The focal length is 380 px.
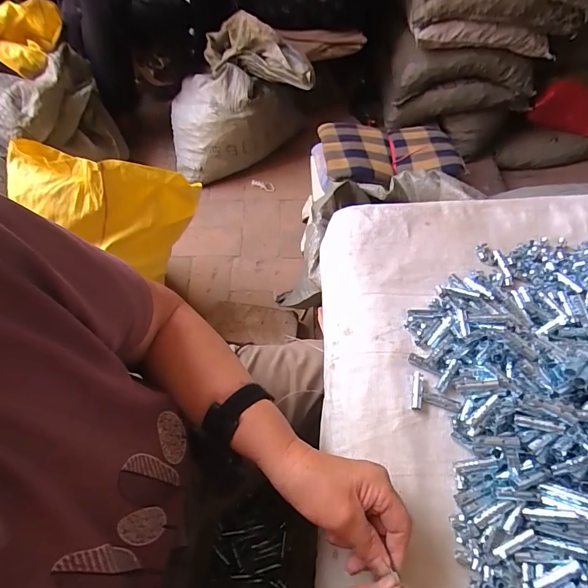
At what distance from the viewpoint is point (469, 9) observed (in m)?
1.080

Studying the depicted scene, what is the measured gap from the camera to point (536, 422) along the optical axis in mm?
372

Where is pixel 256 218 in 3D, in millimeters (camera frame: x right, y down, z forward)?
(-113, -226, 1146)

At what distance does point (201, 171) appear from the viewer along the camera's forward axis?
3.655 ft

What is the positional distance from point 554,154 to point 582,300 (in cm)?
133.7

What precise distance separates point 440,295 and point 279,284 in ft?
1.964

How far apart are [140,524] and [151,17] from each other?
1202 millimetres

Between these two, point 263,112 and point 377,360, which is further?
point 263,112

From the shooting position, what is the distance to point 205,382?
14.64 inches

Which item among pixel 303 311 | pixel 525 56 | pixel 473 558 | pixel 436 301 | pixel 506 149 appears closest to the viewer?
pixel 473 558

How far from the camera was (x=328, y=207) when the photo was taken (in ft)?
2.374

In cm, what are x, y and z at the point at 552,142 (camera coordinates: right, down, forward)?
(97.3, -57.3, 143.9)

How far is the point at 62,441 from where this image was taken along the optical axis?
0.247 metres

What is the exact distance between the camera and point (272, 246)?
110.4 centimetres

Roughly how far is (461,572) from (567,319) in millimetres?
289

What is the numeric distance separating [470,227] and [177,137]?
35.11 inches

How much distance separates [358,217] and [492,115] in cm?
112.4

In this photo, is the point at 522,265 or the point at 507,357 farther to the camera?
the point at 522,265

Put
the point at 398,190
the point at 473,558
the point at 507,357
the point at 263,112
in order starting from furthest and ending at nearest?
the point at 263,112
the point at 398,190
the point at 507,357
the point at 473,558

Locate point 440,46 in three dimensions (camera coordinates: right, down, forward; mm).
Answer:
(450, -764, 1177)

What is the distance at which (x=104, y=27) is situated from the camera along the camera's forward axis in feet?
2.945

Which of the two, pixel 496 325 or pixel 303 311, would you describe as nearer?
pixel 496 325

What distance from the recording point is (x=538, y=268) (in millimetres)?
486
